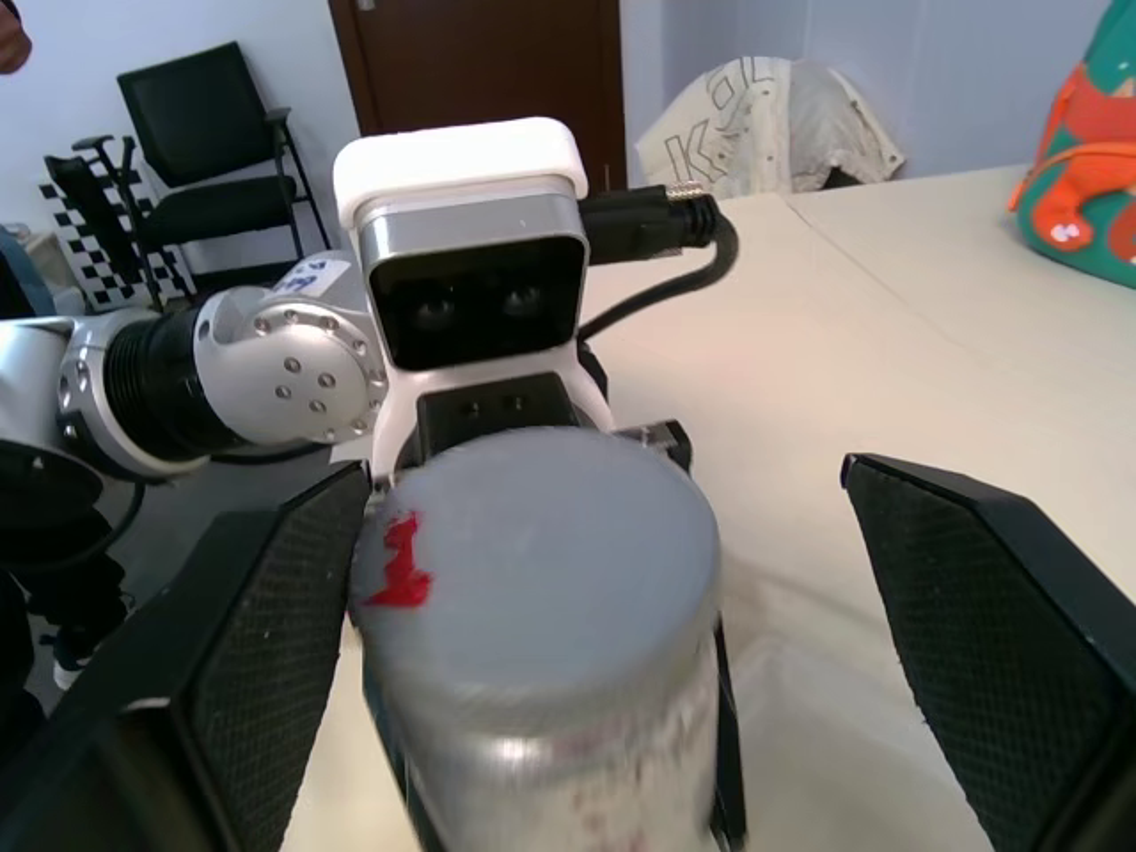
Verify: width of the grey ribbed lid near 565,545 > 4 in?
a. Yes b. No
b
